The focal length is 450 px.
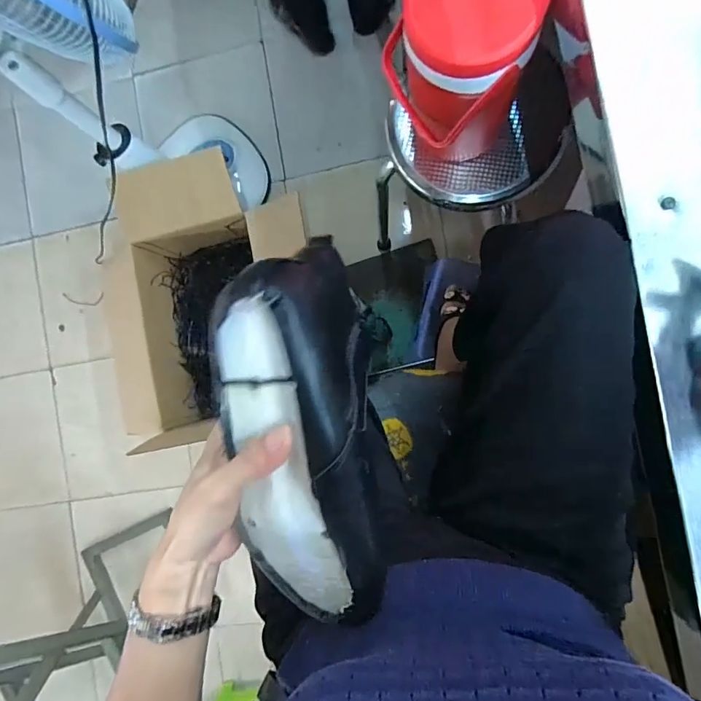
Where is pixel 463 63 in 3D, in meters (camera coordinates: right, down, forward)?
(0.113, -0.288, 0.449)

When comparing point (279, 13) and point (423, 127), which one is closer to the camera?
point (423, 127)

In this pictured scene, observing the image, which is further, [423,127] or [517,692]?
[423,127]

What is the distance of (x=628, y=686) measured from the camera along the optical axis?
7.55 inches

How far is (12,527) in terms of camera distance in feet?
5.055

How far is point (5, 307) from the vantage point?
1.388 meters

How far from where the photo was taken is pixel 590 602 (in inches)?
14.84

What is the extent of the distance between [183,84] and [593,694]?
1502mm

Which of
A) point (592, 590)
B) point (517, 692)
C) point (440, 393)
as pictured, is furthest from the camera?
point (440, 393)

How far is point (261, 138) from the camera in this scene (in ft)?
4.070

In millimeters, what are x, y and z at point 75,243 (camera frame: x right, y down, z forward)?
(-828, -321, 1350)

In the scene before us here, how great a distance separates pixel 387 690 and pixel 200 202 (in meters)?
0.997

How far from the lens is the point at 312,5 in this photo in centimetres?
106.7

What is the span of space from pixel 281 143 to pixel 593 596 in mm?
1225

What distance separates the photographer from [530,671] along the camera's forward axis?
0.207 meters

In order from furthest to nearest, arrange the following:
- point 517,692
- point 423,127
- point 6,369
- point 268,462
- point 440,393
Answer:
point 6,369 → point 423,127 → point 440,393 → point 268,462 → point 517,692

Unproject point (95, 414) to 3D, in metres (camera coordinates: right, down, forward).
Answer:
(-0.785, 0.197, 1.384)

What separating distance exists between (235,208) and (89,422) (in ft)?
2.775

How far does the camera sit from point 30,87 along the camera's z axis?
730 millimetres

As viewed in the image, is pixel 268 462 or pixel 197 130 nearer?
pixel 268 462

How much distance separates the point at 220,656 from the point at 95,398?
90.9 cm

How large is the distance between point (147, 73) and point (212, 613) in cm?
146.5

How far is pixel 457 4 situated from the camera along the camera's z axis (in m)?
0.450
